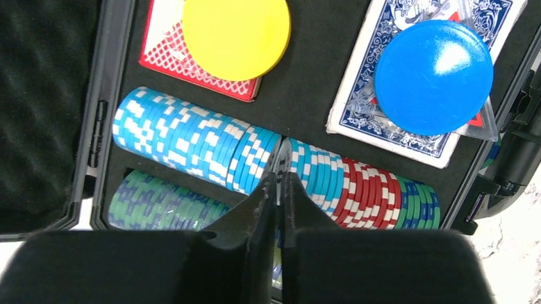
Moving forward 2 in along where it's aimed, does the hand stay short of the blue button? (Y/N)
N.
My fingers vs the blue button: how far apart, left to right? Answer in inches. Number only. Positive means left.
-2.6
